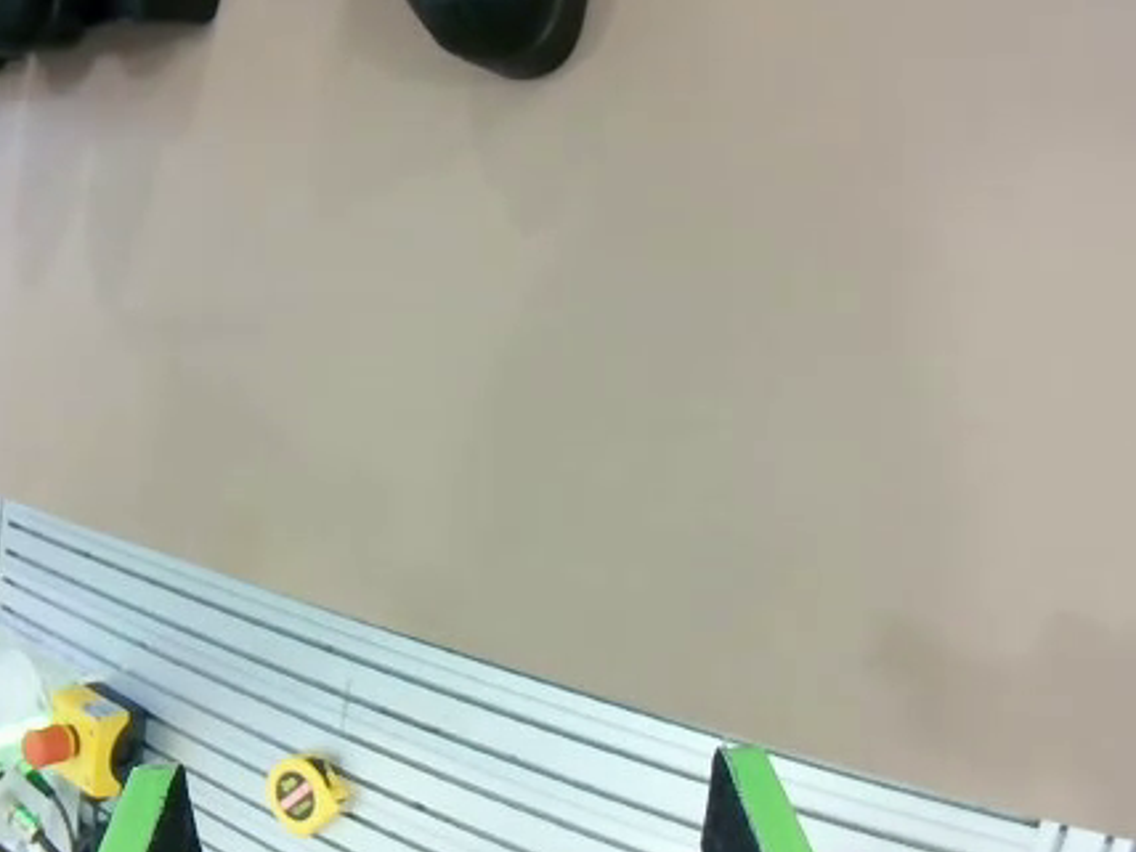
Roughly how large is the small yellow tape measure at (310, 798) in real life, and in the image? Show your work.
True size: about 5.8 cm
Edge pixels: (284, 760), (327, 824)
Size in the image = sqrt((327 - 284)^2 + (824 - 760)^2) = 77 px
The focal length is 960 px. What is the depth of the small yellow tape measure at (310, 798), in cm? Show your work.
Distance = focal length * true size / size in the image = 960 * 5.8 / 77 = 72.3 cm
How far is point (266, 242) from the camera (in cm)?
54.7
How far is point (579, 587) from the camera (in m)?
0.446
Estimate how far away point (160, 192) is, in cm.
59.8
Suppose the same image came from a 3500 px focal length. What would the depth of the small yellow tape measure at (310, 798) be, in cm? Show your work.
Distance = focal length * true size / size in the image = 3500 * 5.8 / 77 = 263.6 cm
